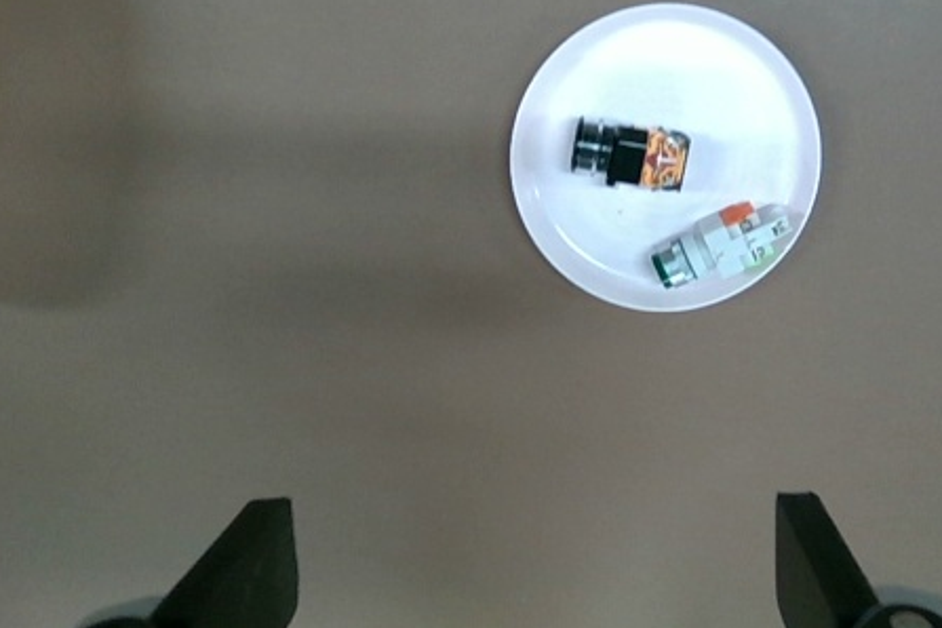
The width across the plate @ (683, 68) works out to 186 millimetres.
